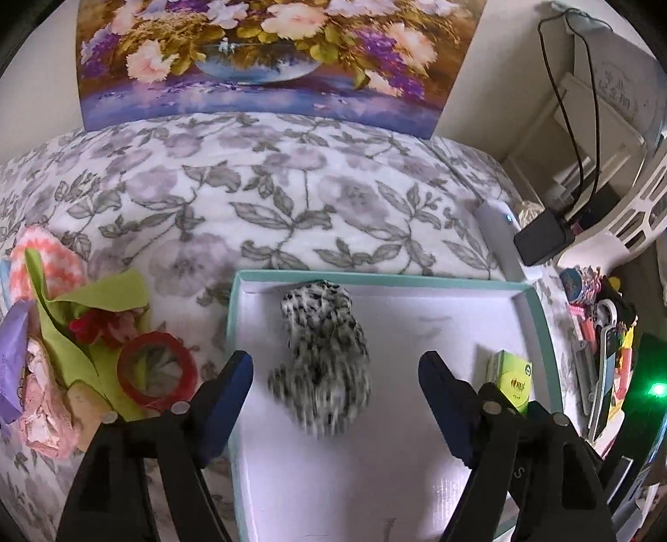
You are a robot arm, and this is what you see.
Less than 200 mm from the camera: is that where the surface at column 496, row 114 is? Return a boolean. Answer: False
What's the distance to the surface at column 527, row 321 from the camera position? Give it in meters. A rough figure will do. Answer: 0.23 m
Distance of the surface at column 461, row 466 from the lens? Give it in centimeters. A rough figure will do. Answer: 15 cm
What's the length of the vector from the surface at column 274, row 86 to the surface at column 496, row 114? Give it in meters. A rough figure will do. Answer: 0.42 m
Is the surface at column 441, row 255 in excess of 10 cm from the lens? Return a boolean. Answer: True
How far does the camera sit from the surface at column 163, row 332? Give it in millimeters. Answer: 146 mm
